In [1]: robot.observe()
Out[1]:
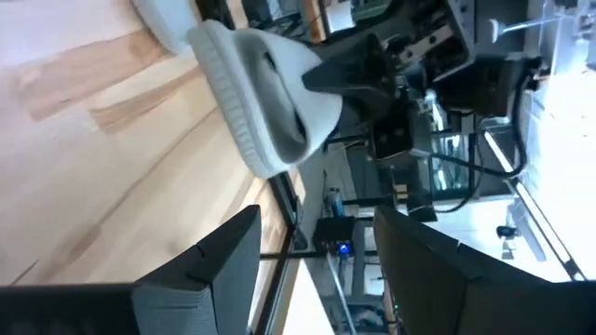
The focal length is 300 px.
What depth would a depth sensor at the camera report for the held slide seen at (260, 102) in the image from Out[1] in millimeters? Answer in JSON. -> {"value_mm": 181}
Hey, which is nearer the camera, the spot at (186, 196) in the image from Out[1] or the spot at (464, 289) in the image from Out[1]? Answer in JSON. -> {"value": "spot at (464, 289) in the image from Out[1]"}
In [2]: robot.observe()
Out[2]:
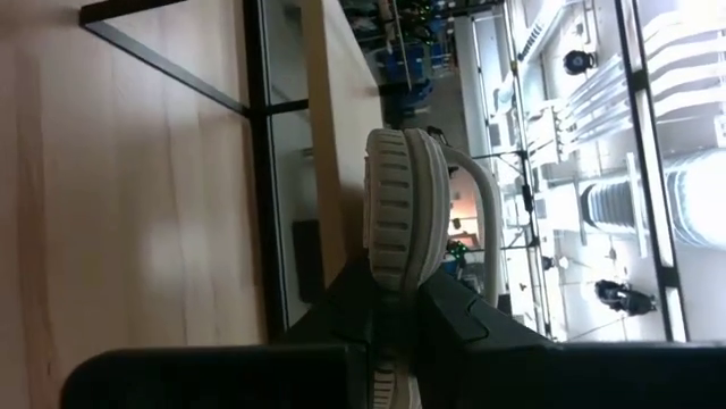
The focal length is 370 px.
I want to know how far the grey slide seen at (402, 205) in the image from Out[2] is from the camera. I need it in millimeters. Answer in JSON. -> {"value_mm": 86}
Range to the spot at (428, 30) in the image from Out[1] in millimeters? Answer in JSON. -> {"value_mm": 237}
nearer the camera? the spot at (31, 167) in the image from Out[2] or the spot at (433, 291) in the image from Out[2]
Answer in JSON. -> {"value": "spot at (433, 291) in the image from Out[2]"}
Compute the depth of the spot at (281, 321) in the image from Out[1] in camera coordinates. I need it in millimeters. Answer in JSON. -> {"value_mm": 306}
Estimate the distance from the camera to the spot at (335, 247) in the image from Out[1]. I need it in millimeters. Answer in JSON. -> {"value_mm": 3485}
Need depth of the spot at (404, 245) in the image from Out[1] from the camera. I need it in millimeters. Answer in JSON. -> {"value_mm": 85}
